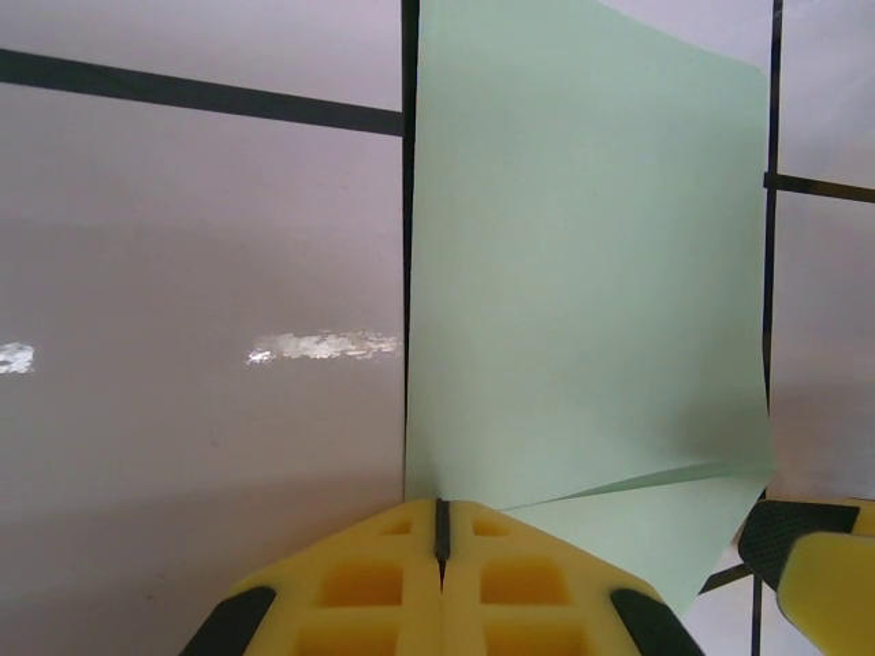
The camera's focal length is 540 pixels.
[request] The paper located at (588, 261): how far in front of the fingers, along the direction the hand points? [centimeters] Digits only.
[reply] 3.5
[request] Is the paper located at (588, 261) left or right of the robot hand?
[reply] right
